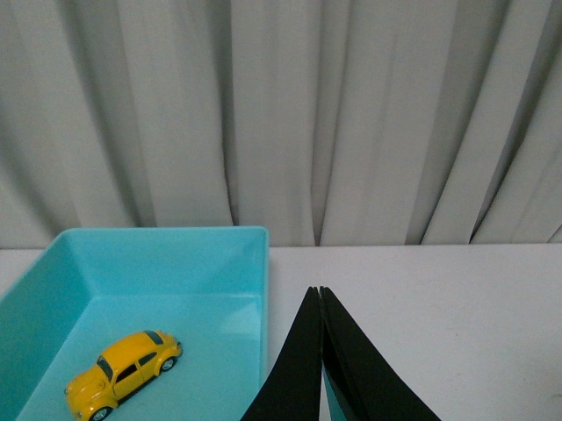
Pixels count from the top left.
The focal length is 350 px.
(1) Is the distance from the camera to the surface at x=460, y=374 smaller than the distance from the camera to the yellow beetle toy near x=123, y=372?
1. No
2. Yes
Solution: 1
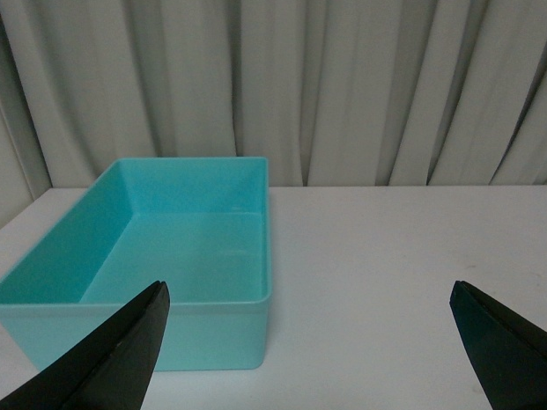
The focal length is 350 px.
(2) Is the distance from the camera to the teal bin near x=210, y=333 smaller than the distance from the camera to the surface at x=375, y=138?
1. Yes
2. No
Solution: 1
